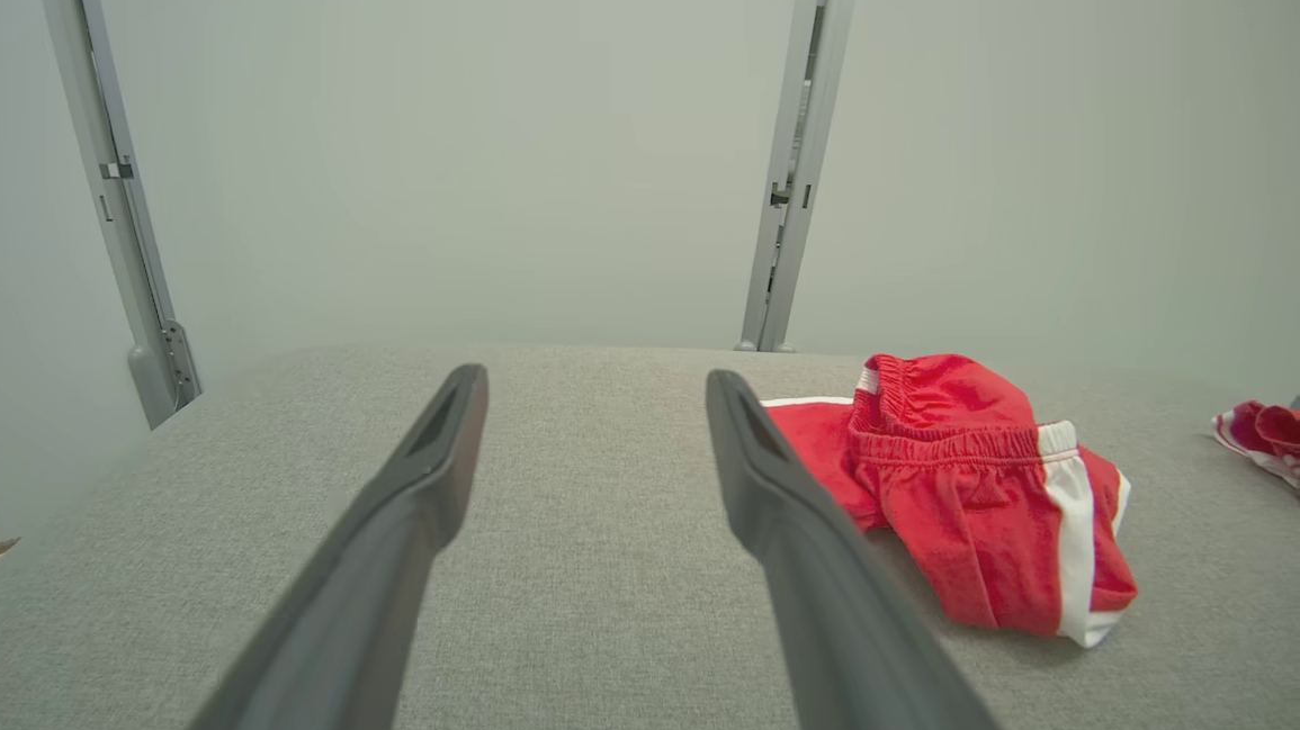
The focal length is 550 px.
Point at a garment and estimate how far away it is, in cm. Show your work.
Location: (968, 492)
Opposite edges: (908, 551), (1037, 423)
Apparent span = sqrt((1037 - 908)^2 + (551 - 423)^2) = 182 px
Actual span ≈ 8.8 cm
Distance from the camera = focal length * actual span / apparent span = 550 * 8.8 / 182 = 26.6 cm
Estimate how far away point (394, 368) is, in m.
0.51
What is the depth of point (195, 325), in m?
0.95
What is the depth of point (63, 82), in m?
0.67
